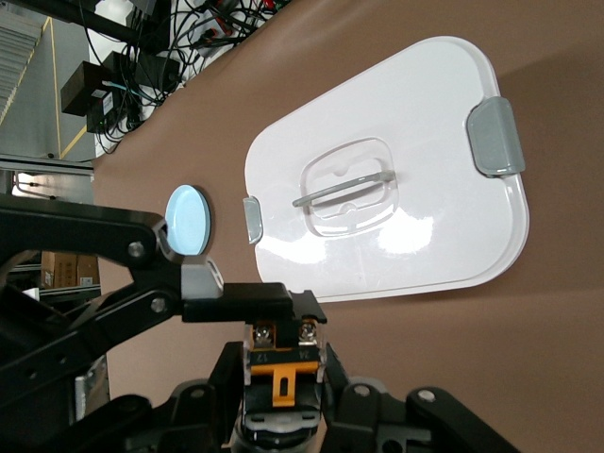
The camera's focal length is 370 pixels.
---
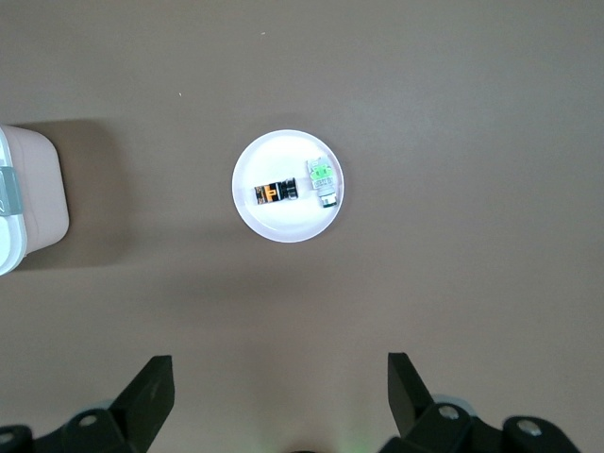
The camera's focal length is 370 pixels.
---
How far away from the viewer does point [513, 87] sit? 56.9 cm.
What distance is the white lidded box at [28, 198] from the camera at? 53.2 cm.
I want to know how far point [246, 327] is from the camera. 66.2 cm.
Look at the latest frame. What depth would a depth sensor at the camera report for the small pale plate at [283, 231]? 62.4 cm.
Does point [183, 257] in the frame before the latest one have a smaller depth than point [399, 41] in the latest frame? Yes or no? Yes.
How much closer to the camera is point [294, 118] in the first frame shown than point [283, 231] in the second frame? 17.1 cm.
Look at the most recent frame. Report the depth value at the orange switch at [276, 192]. 58.4 cm.
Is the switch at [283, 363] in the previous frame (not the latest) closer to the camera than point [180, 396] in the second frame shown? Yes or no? Yes.
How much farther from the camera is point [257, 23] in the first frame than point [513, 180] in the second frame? 13.6 cm.
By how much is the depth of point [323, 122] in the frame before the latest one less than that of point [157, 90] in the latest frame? 17.8 cm.
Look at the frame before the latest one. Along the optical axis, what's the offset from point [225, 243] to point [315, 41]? -17.1 cm.
